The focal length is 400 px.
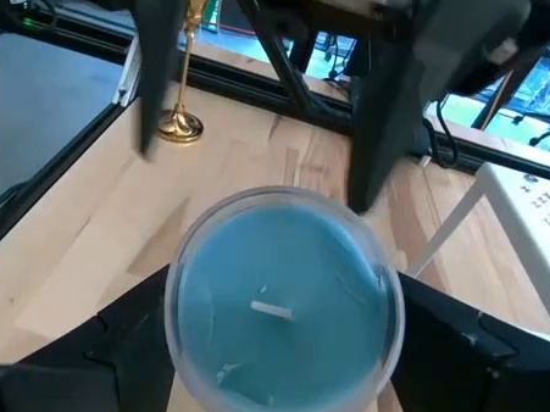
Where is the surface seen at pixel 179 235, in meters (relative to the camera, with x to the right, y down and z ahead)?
(-0.089, 0.028, 0.360)

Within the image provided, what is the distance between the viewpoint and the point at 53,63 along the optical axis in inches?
88.68

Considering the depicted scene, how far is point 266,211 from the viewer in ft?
0.29

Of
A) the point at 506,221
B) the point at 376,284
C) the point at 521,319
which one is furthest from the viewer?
the point at 521,319

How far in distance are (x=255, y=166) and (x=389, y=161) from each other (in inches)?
14.30

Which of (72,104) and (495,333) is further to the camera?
(72,104)

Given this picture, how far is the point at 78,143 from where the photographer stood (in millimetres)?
415

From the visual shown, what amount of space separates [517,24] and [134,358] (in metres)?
0.14

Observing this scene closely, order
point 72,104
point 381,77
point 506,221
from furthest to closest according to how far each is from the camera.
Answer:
point 72,104
point 506,221
point 381,77

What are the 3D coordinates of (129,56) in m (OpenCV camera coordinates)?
(-0.190, -0.196, 0.504)

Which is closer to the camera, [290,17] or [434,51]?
[434,51]

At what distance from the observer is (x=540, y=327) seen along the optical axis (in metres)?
0.41

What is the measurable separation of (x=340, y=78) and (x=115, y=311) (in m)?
0.73

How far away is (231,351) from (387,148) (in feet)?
0.25

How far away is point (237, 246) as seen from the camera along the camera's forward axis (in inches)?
3.37

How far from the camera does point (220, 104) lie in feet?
1.87

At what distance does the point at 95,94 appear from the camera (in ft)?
6.93

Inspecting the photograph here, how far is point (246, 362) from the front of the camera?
0.264 feet

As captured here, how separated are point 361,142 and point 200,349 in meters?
0.09

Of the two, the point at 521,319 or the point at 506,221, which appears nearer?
the point at 506,221

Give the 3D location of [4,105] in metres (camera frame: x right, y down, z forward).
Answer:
(-1.332, -0.496, 1.831)

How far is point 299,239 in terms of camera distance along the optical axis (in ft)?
0.28

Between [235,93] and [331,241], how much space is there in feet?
1.77
